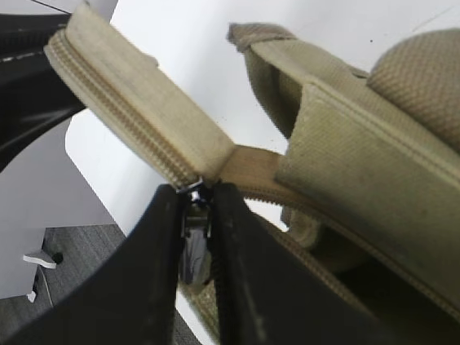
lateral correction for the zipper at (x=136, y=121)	1.7 centimeters left
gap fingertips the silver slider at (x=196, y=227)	1.7 centimeters
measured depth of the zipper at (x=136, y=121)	11.1 centimeters
